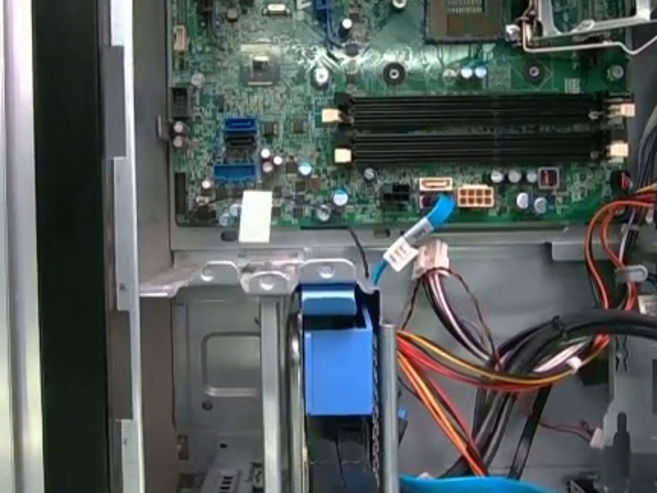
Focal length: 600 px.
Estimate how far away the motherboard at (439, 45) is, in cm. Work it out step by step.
Real size ≈ 22.6 cm
Edges: (169, 45), (603, 45)
Size in pixels = 603 - 169 = 434 px
Depth = focal length × real size / size in pixels = 600 × 22.6 / 434 = 31.2 cm
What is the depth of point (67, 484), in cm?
16.9
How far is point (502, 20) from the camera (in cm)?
32.1
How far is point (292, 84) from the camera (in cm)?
32.4
